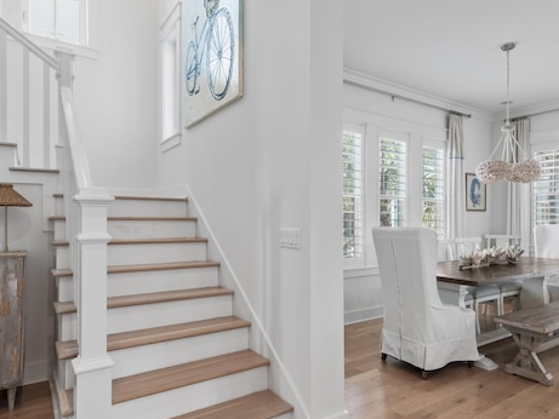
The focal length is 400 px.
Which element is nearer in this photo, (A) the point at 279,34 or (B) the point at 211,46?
(A) the point at 279,34

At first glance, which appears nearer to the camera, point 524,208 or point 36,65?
point 36,65

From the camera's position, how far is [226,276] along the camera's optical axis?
9.41 feet

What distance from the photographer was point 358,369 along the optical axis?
3.12 m

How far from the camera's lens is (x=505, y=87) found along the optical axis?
5185mm

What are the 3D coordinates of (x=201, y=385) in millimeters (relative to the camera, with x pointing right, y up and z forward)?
(-417, -955, 2114)

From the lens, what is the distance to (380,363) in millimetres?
3235

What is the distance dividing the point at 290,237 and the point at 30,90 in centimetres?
312

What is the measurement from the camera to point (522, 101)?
569 centimetres

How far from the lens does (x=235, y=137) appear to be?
2810 mm

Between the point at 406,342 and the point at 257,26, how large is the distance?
254 centimetres

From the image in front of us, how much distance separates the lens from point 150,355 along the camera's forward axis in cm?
222

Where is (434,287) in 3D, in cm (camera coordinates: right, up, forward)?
(117, -59, 291)

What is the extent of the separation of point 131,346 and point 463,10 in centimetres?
363

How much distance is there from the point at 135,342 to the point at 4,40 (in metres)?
2.46

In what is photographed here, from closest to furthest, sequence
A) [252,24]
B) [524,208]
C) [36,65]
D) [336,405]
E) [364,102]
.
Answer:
[336,405]
[252,24]
[36,65]
[364,102]
[524,208]

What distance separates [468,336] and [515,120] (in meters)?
4.41

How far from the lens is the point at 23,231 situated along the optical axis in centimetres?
290

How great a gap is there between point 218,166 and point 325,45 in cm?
129

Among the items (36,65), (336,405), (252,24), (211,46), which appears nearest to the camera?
(336,405)

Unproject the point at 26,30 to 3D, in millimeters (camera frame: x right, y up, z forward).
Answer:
(-2339, 1649, 3847)

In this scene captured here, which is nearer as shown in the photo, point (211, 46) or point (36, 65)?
point (211, 46)

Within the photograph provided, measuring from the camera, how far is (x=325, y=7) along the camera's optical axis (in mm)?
2100
